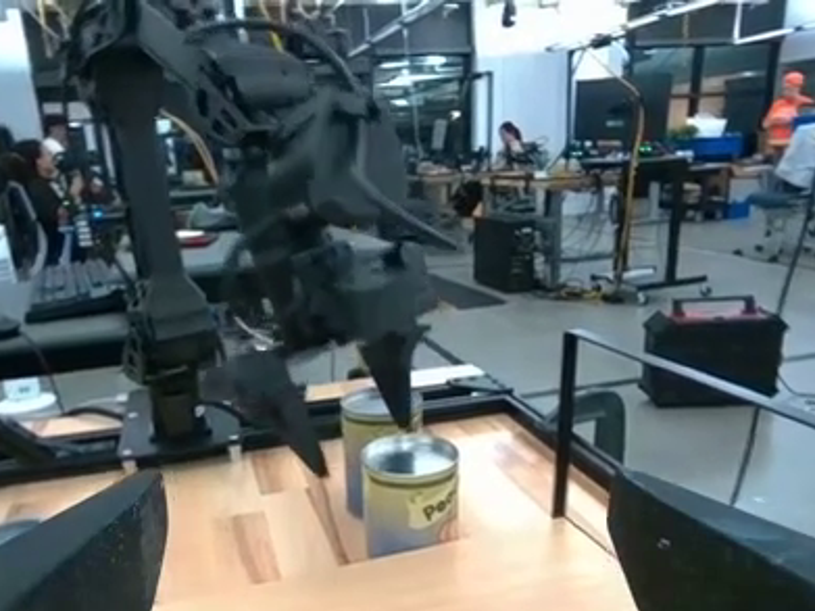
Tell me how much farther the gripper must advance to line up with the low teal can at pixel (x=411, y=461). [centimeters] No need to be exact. 33 centimeters
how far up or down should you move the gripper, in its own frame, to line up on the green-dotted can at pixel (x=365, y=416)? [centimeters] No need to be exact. down 16 centimeters
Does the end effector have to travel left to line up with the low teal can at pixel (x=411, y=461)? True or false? false
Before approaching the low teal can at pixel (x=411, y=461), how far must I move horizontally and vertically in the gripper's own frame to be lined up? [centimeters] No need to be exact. right 4 centimeters; down 17 centimeters
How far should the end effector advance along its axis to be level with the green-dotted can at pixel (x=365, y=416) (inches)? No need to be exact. 16 inches
